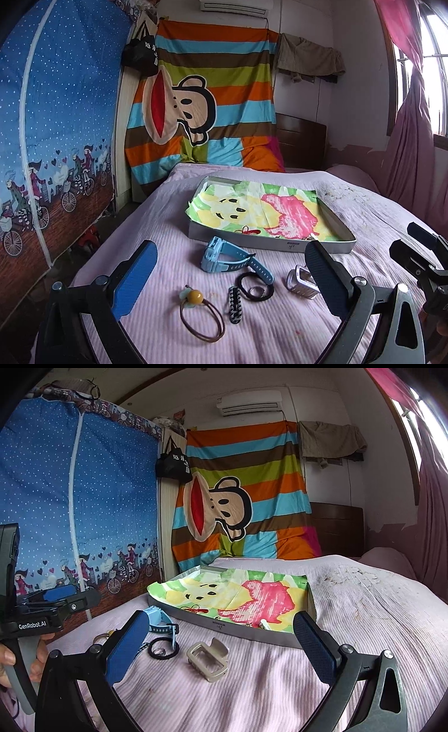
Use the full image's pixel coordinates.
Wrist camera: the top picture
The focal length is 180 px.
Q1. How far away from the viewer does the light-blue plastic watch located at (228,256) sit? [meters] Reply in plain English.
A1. Close to 0.27 meters.

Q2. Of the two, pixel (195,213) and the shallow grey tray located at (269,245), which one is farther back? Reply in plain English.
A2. The farther one is pixel (195,213).

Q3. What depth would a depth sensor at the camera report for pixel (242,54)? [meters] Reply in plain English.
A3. The camera is 1.50 meters from pixel (242,54).

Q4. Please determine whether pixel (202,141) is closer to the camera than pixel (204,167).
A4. No

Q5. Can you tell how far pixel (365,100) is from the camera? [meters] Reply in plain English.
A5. Roughly 1.17 meters.

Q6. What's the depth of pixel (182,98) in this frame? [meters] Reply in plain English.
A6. Its depth is about 1.42 meters.

